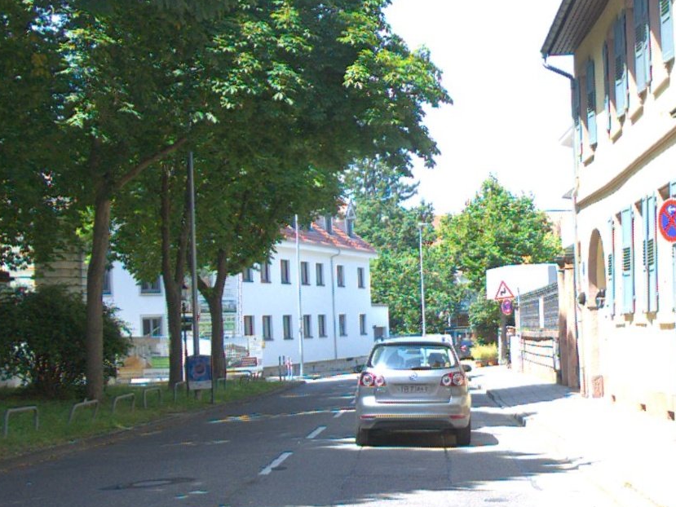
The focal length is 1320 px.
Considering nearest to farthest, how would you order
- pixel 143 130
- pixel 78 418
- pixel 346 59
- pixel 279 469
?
1. pixel 279 469
2. pixel 78 418
3. pixel 346 59
4. pixel 143 130

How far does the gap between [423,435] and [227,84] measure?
12596mm

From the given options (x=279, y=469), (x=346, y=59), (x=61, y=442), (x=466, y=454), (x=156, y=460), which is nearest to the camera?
(x=279, y=469)

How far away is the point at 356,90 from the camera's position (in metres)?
29.3

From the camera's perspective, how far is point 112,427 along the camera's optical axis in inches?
1050

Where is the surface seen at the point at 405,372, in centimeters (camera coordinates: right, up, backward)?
(96, -162, -1878)

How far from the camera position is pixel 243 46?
29.6 m

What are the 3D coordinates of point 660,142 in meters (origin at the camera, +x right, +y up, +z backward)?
(5.03, 1.67, -20.30)

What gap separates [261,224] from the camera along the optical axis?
2047 inches

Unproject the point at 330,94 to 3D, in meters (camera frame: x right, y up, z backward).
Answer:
(-0.14, 3.49, -30.72)

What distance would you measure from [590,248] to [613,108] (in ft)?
14.2

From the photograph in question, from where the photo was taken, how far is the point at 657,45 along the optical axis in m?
20.9

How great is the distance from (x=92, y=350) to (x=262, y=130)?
6443mm

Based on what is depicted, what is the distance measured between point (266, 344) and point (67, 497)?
176 ft

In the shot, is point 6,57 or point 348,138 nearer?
point 6,57

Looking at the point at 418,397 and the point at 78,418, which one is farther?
the point at 78,418

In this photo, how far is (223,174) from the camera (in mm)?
42222

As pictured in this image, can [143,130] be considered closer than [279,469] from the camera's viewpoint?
No

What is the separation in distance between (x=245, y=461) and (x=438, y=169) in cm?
1499

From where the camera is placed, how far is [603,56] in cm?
2730

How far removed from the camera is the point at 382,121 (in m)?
30.0

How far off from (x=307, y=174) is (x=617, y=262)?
16.3 metres

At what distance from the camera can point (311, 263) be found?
7592 centimetres
